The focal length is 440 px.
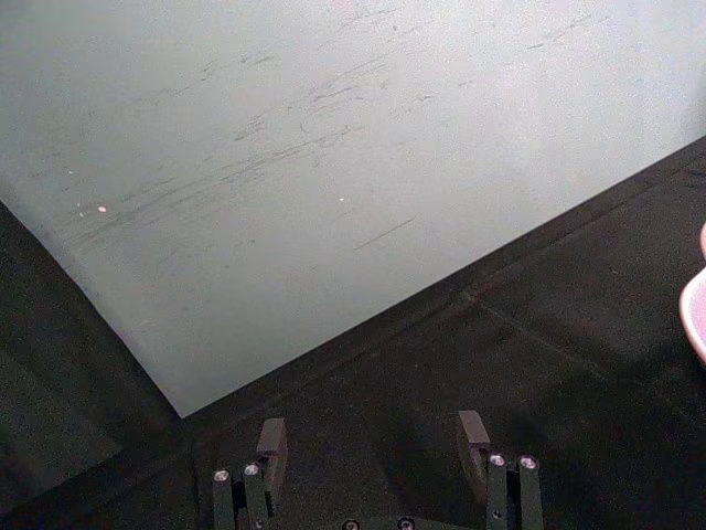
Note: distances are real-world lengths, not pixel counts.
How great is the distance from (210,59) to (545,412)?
1.931ft

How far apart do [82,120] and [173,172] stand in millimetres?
128

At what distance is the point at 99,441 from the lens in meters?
0.601

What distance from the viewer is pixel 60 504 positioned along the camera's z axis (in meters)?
0.384

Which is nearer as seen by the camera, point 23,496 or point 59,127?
point 23,496

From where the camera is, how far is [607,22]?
2.588 feet

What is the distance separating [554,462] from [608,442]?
0.110ft

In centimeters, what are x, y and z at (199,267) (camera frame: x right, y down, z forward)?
(-24.3, 1.5, 67.7)

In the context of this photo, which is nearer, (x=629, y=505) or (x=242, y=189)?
(x=629, y=505)

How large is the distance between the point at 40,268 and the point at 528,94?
0.816 meters

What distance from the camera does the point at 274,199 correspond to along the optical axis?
2.239 ft

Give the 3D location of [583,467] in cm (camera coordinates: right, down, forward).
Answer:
(12.8, 11.8, 24.2)

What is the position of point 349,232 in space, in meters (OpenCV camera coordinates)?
(-0.010, -0.044, 0.740)

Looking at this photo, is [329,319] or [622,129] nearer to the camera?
[329,319]

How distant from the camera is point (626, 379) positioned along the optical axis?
0.281 meters

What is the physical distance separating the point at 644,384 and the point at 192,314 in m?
0.612

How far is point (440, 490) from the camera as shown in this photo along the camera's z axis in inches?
10.13

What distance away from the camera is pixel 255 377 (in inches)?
30.04

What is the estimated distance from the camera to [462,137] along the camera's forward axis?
75.9cm

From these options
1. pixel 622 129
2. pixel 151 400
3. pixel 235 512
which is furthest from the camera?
pixel 622 129

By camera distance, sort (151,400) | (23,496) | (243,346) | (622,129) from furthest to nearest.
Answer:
(622,129) → (243,346) → (151,400) → (23,496)

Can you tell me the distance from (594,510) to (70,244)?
671 mm

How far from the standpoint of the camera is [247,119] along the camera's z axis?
2.087 feet
